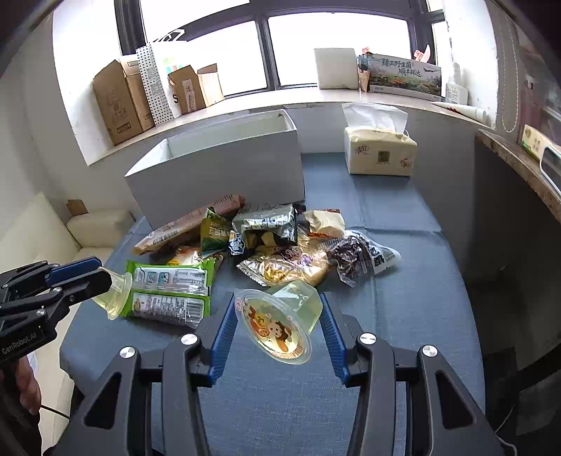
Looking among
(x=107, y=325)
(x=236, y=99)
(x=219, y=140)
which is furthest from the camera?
(x=236, y=99)

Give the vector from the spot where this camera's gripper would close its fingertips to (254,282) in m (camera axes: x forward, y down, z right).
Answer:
(0.116, 0.009, -0.027)

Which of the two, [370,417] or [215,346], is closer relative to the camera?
[370,417]

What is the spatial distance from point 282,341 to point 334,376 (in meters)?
0.106

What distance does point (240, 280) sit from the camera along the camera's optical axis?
25.0cm

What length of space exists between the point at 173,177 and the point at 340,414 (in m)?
0.359

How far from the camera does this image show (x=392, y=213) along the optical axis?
0.291 m

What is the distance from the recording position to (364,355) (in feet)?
0.233

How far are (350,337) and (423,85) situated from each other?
2.905ft

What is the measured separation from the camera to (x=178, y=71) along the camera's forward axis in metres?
0.591

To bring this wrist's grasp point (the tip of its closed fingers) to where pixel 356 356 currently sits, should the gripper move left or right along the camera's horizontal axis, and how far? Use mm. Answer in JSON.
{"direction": "right", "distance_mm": 29}

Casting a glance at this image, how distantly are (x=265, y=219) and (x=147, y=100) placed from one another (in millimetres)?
873

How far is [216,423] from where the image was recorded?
0.136 meters

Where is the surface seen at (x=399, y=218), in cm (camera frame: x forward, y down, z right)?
(28.1, -3.7, 18.1)

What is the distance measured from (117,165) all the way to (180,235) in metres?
0.626

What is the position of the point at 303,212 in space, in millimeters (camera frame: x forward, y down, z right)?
(306, -44, 39)

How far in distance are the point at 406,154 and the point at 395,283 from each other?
0.265 meters

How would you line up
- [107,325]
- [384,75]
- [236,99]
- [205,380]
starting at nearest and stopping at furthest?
1. [205,380]
2. [107,325]
3. [384,75]
4. [236,99]

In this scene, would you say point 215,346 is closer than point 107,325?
Yes

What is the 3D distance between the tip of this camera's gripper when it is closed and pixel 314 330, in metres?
0.085

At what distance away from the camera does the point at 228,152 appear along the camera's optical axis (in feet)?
0.914

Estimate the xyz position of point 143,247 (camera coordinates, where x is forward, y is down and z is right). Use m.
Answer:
(0.256, 0.006, -0.182)

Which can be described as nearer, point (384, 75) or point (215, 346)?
point (215, 346)

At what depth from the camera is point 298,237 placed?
0.261 metres

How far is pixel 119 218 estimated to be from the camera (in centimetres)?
72.0

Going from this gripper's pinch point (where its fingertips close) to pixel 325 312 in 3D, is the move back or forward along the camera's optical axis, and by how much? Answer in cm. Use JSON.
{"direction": "back", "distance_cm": 3.0}

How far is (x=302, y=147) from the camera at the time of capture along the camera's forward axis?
49.2 cm
